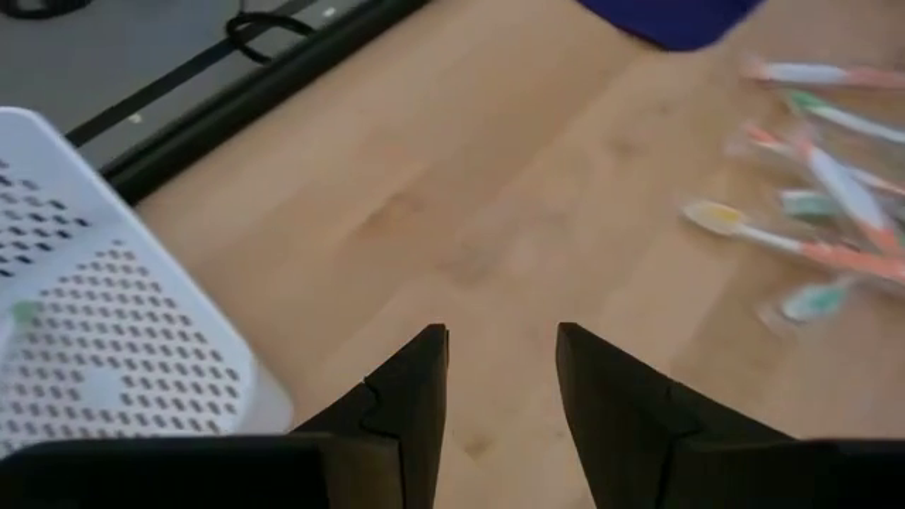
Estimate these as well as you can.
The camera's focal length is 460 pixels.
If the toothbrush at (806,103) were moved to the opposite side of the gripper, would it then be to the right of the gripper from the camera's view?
no
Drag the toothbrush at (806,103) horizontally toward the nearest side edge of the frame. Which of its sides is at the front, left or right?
right
